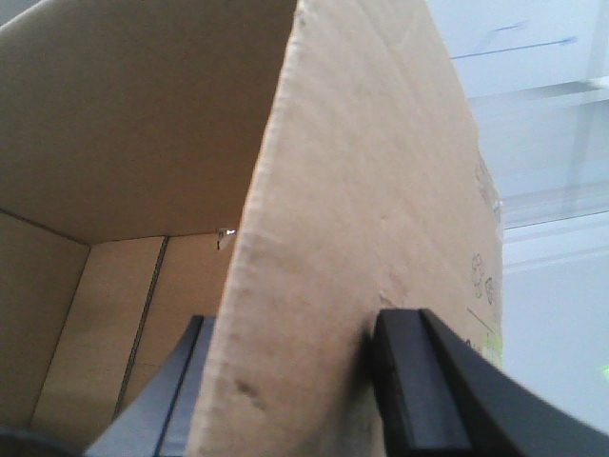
> Depth to point [428, 401], please.
[a] 16.2 centimetres
[b] 33.7 centimetres
[c] 7.8 centimetres
[d] 3.7 centimetres
[c] 7.8 centimetres
> Length of the straight line joining point [304, 108] and the box at [381, 144]?
[a] 3.4 centimetres
[b] 4.7 centimetres
[a] 3.4 centimetres
> in the picture how much farther away point [178, 269] is than point [304, 108]
[a] 65.0 centimetres
[b] 34.3 centimetres
[c] 234.2 centimetres
[d] 123.4 centimetres
[b] 34.3 centimetres
